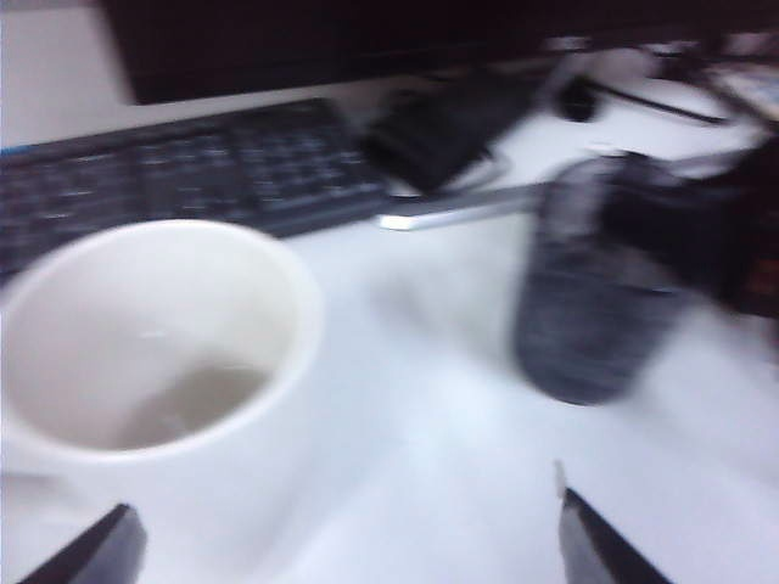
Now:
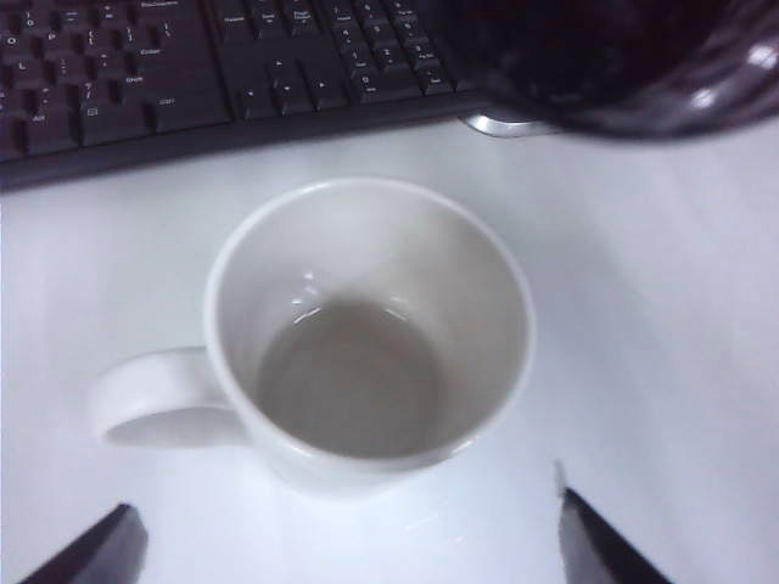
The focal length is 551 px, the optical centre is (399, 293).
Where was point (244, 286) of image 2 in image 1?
[64, 331]
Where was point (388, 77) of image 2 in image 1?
[292, 189]
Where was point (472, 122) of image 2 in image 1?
[374, 221]
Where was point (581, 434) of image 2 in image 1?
[495, 494]
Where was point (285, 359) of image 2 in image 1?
[160, 433]
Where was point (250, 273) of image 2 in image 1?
[70, 318]
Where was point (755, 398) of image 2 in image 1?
[687, 440]
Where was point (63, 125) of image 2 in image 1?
out of view
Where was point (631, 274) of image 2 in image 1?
hidden
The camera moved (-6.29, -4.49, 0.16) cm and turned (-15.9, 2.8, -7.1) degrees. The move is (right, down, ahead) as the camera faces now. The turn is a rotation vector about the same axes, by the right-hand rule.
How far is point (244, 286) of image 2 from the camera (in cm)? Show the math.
In image 1: (64, 331)
Lens distortion: small
Corrected for the turn = (64, 331) rotated by (15.9, -2.8, 7.1) degrees = (22, 129)
Disparity in x = 22 - 244 = -222 px
Pixels from centre = 22 - 399 = -377 px
Depth = (focal length * move right - pixels from centre * move ahead) / disparity = (551 * (-6.29) - (-377) * 0.16) / (-222) = (-3465.79 - (-60.32)) / (-222) = -3405.47 / (-222) = 15.3 cm
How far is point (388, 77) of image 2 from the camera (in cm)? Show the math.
In image 1: (292, 189)
Lens distortion: small
Corrected for the turn = (292, 189) rotated by (15.9, -2.8, 7.1) degrees = (277, -1)
Disparity in x = 277 - 388 = -111 px
Pixels from centre = 277 - 399 = -122 px
Depth = (focal length * move right - pixels from centre * move ahead) / disparity = (551 * (-6.29) - (-122) * 0.16) / (-111) = (-3465.79 - (-19.52)) / (-111) = -3446.27 / (-111) = 31.0 cm
